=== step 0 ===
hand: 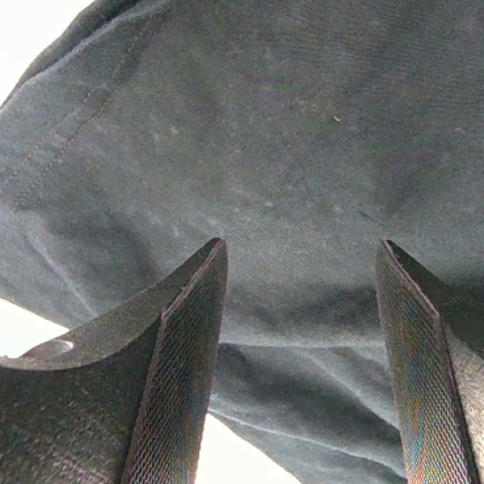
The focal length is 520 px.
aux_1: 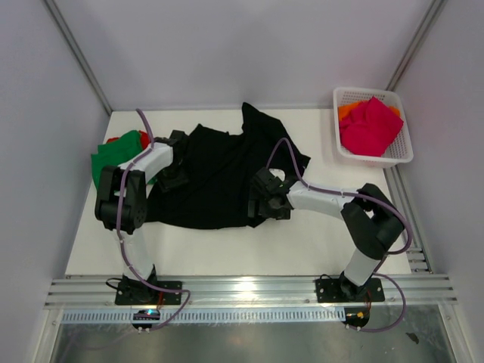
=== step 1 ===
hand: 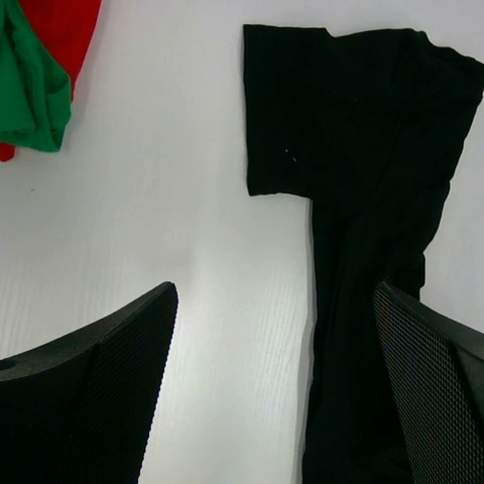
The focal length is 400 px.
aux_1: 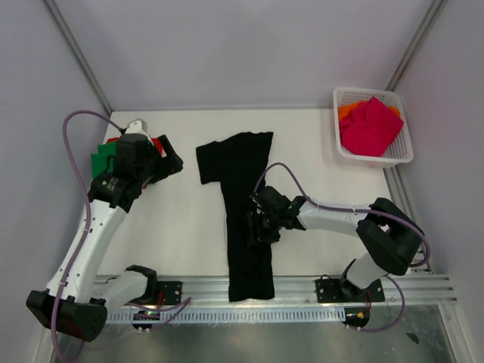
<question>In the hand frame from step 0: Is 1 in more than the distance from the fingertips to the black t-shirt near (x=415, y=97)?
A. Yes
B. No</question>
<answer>B.</answer>
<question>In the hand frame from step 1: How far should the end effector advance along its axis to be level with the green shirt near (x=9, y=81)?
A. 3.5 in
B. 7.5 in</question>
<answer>B.</answer>
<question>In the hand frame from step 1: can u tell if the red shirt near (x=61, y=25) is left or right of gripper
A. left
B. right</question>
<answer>A.</answer>
